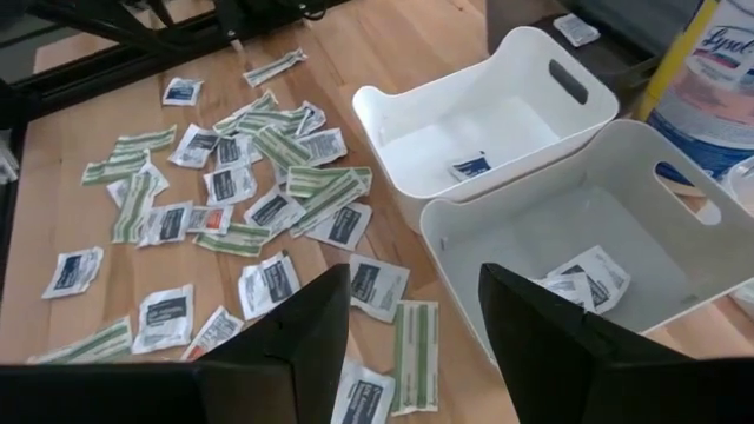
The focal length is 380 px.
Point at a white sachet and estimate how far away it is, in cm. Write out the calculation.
Pixel: (166, 310)
Edge pixels: (162, 291), (162, 348)
Span in pixels = 348 − 291 = 57 px
Actual span ≈ 5.3 cm
Distance from the camera = focal length × actual span ÷ span in pixels = 380 × 5.3 ÷ 57 = 35.3 cm
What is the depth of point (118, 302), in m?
0.360
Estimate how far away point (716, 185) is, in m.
0.256
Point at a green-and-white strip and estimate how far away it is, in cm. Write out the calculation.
Pixel: (417, 313)
Edge pixels: (395, 358), (437, 358)
Span in pixels = 437 − 395 = 42 px
Actual span ≈ 3.3 cm
Distance from the camera = focal length × actual span ÷ span in pixels = 380 × 3.3 ÷ 42 = 29.9 cm
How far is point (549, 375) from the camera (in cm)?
7.0
